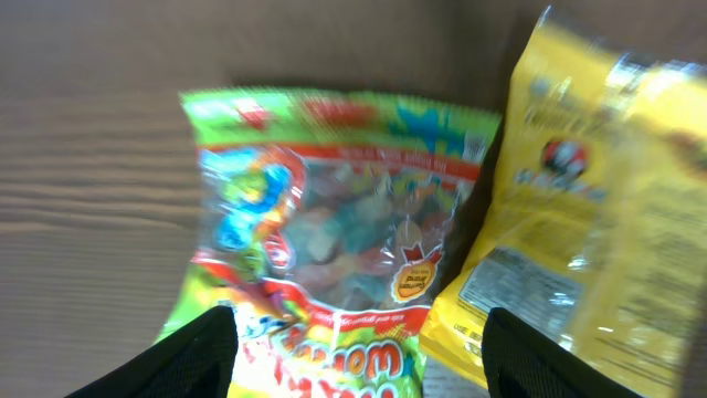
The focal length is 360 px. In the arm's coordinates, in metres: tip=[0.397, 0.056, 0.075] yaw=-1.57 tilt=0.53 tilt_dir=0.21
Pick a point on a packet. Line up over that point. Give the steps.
Packet: pixel (339, 170)
Where the gripper would land: (373, 284)
Gap right in the image ≈ -0.016 m
Gap up in the image ≈ 0.051 m
Image right, in the arm's axes = (cos(yaw), sin(yaw)) = (cos(-1.57), sin(-1.57)) = (0.001, -1.000)
Image up, in the arm's axes = (-sin(yaw), cos(yaw)) = (1.000, 0.001)
Move = gap right × image right + gap up × image up = -0.016 × (0.001, -1.000) + 0.051 × (1.000, 0.001) = (0.051, 0.016) m
Goal = tip + move = (0.397, 0.056) + (0.051, 0.016) = (0.448, 0.072) m
Length of the move = √(0.051² + 0.016²) = 0.053 m
Lined up before the move (within 0.02 m)? 0.053 ≥ 0.02, so no
